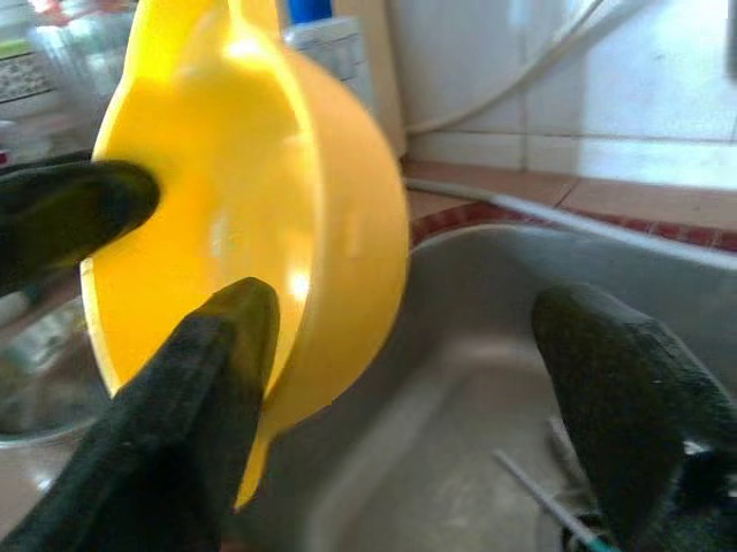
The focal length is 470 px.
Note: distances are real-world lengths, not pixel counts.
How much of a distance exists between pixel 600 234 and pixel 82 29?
0.41m

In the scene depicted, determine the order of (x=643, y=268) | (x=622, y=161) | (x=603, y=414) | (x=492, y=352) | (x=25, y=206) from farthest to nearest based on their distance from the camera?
(x=492, y=352) → (x=622, y=161) → (x=643, y=268) → (x=25, y=206) → (x=603, y=414)

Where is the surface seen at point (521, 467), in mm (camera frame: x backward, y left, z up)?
(-366, -121, -155)

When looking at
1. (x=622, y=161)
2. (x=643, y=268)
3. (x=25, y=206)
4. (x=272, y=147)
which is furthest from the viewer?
(x=622, y=161)

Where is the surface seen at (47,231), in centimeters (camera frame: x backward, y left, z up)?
(-13.0, 9.1, 1.1)

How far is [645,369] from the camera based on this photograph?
65 mm

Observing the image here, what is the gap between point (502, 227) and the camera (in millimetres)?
389

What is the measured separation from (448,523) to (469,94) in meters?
0.38

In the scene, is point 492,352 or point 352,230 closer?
point 352,230

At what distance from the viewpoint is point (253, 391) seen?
0.08 meters

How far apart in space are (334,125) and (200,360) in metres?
0.05

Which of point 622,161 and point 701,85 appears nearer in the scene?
point 701,85

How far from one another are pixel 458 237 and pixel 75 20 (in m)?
0.34

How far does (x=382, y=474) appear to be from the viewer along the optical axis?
1.239 ft

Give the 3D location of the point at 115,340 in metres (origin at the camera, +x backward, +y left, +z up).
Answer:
(-0.149, 0.082, -0.022)

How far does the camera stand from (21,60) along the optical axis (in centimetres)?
37.1

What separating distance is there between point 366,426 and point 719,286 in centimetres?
27.5

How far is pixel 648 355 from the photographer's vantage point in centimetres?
6.6

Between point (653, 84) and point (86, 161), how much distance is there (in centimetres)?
38.1

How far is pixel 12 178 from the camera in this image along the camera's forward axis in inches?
4.91

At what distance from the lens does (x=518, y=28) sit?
0.39m

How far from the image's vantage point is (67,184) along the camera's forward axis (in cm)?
13.2
